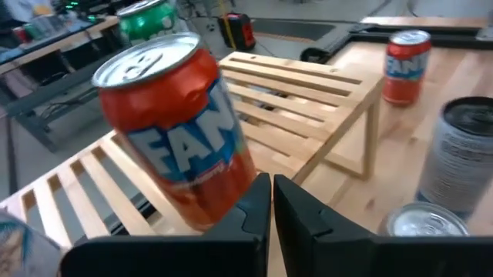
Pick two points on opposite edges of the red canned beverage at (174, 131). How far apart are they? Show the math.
Physical span ≈ 5.7 cm
Opposite edges: (138, 157), (228, 95)
Span in pixels = √((228 − 138)² + (157 − 95)²) = 109 px
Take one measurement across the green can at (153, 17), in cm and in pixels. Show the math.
Physical span ≈ 6.1 cm
Opposite edges: (119, 25), (176, 13)
Span in pixels = √((176 − 119)² + (25 − 13)²) = 58 px
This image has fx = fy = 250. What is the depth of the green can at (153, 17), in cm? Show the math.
Depth = focal length × physical span ÷ span in pixels = 250 × 6.1 ÷ 58 = 26.3 cm
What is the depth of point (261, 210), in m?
0.071
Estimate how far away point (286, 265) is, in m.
0.082
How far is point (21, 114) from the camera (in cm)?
220.5
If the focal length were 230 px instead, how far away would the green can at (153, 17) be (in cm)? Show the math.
Depth = focal length × physical span ÷ span in pixels = 230 × 6.1 ÷ 58 = 24.2 cm
